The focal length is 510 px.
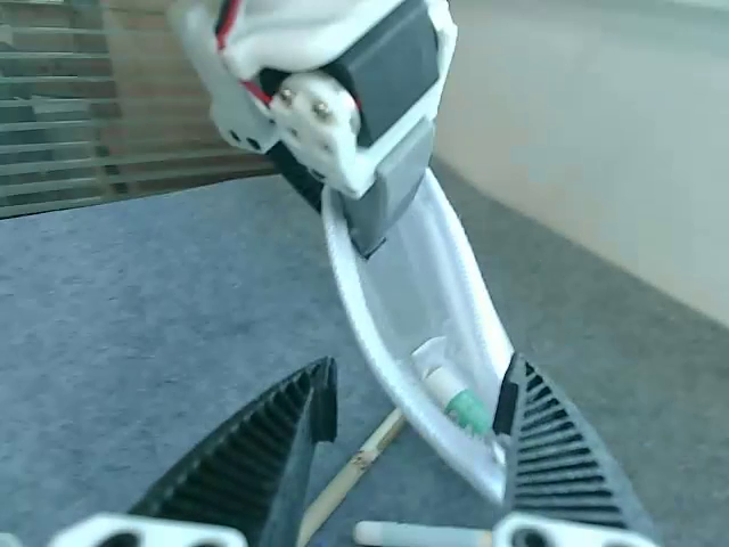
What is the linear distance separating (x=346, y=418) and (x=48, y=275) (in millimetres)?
289

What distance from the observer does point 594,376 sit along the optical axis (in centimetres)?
37.8

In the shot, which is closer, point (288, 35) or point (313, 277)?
point (288, 35)

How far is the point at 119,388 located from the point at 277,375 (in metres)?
0.101

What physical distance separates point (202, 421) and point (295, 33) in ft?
0.887

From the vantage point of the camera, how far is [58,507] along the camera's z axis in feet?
0.873

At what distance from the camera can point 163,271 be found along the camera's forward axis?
1.460ft

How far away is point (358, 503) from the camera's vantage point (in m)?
0.281

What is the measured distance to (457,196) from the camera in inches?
24.72

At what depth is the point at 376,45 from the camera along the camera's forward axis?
110 millimetres

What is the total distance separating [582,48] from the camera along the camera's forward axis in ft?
1.677

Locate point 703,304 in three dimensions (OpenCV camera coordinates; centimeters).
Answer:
(29.3, 2.8, 46.5)

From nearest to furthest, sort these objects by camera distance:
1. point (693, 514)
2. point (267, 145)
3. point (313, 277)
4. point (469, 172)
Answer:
point (267, 145), point (693, 514), point (313, 277), point (469, 172)

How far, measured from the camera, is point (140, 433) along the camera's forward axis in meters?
0.307

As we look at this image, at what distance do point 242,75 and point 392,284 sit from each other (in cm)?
10.6

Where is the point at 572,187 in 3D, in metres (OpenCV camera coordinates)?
(0.210, -0.094, 0.559)

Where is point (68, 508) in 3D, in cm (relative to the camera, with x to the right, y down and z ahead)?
(-16.1, 12.2, 26.6)

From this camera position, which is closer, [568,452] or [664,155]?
[568,452]

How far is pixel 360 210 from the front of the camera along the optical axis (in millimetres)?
160

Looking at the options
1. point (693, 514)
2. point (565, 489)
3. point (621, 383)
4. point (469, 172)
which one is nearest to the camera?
point (565, 489)

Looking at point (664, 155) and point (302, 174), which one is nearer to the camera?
point (302, 174)

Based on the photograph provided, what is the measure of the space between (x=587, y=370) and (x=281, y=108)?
339mm
